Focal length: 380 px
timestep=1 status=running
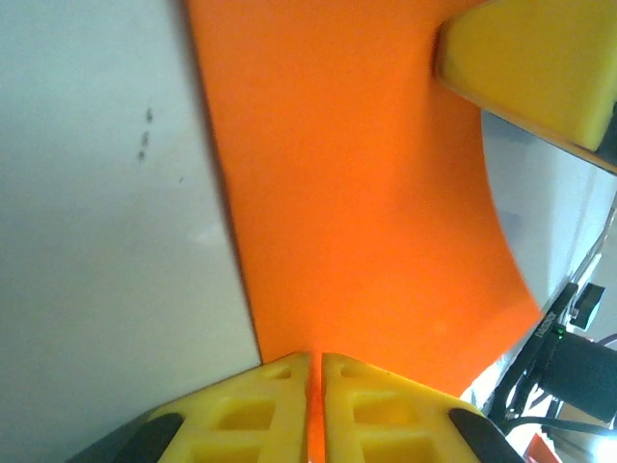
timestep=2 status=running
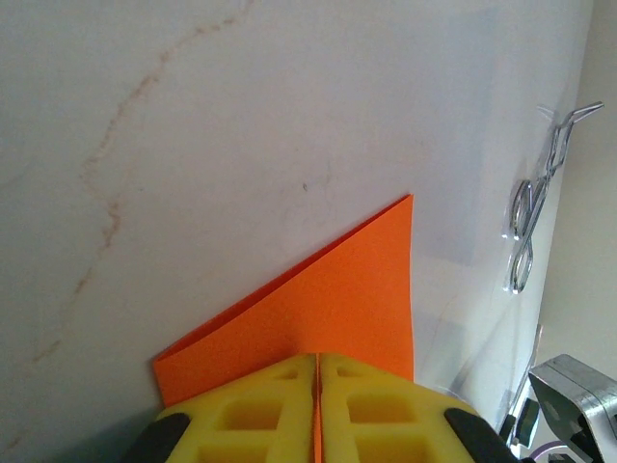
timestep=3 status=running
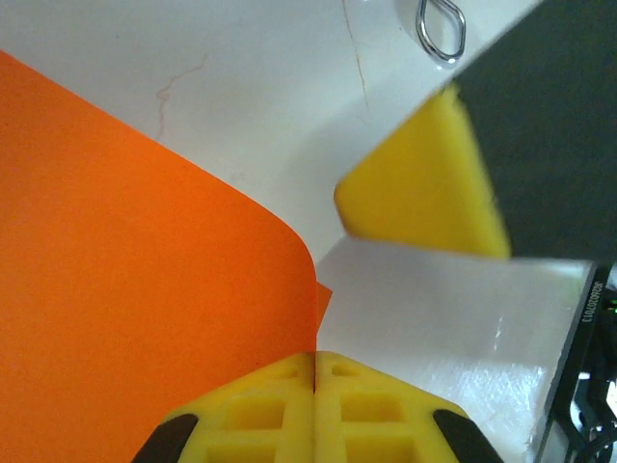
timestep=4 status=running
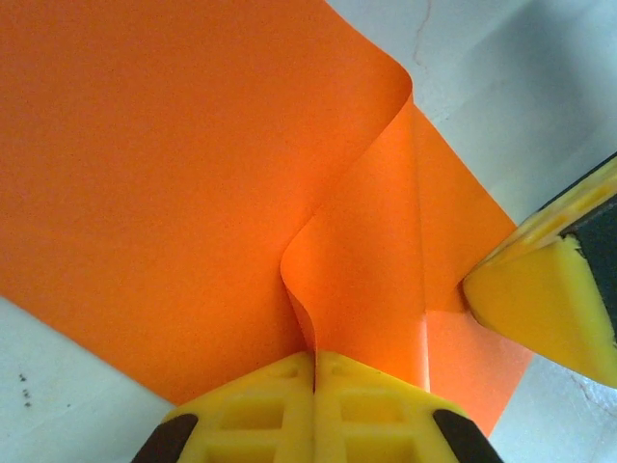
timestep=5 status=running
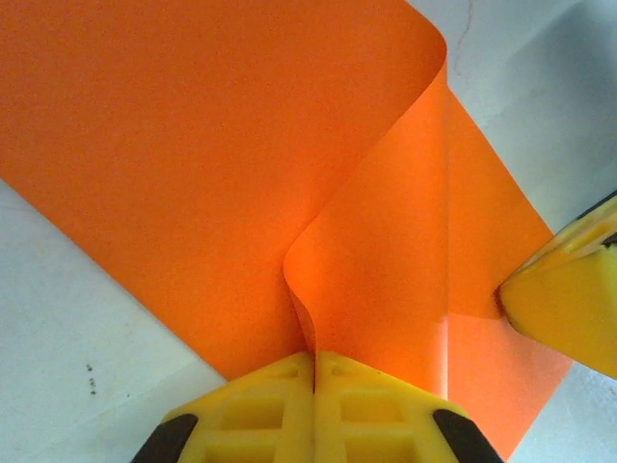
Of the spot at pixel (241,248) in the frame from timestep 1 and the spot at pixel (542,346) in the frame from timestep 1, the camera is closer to the spot at pixel (241,248) in the frame from timestep 1.
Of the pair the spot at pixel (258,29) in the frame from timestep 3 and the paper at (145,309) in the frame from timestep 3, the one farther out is the spot at pixel (258,29) in the frame from timestep 3.
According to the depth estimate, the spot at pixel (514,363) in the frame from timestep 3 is 0.231 m from the camera.
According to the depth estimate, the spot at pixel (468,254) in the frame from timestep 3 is 0.075 m from the camera.
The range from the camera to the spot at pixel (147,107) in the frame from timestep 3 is 0.135 m.
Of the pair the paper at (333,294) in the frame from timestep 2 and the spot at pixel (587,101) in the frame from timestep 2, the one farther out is the spot at pixel (587,101) in the frame from timestep 2.
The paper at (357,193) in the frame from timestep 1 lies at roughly 0.091 m from the camera.
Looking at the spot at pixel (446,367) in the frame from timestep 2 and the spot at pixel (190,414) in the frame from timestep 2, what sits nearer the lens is the spot at pixel (190,414) in the frame from timestep 2.
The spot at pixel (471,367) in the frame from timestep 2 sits 0.262 m from the camera.
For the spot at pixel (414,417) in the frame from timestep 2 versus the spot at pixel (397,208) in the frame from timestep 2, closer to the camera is the spot at pixel (414,417) in the frame from timestep 2.
